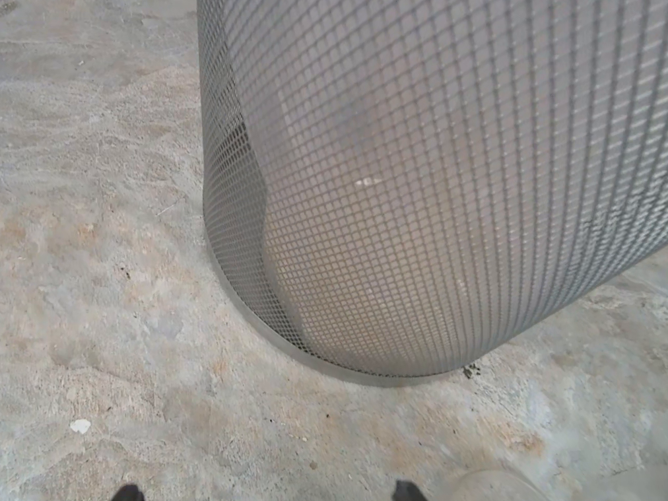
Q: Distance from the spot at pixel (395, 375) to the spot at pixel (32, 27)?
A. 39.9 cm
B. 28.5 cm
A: A
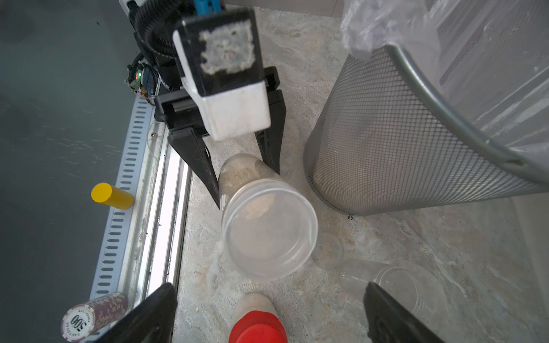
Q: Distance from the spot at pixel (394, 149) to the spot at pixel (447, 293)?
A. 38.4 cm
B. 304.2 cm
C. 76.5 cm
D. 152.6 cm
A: A
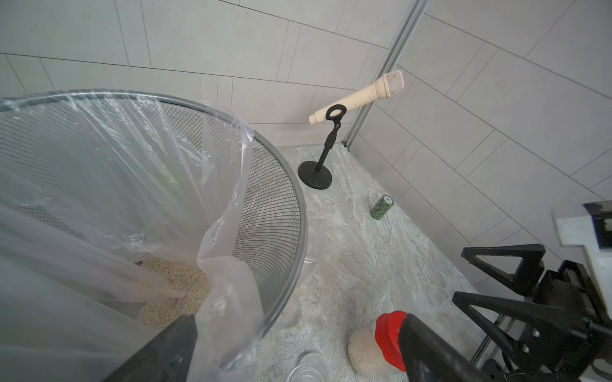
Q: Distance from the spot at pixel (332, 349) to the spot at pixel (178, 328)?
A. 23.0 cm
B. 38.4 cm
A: B
